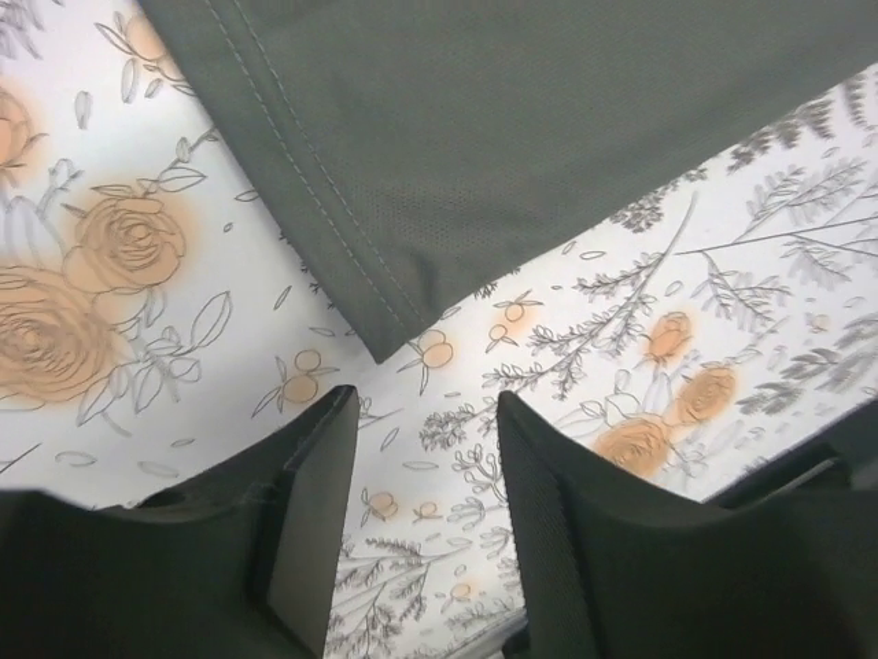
Are you pointing at the grey cloth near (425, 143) closely enough that the miss is under 2 centimetres? Yes or no?
No.
Along the approach axis only, how far from the fingertips to the grey cloth? Answer in a sentence.
The approach depth from the fingertips to the grey cloth is about 6.0 centimetres.
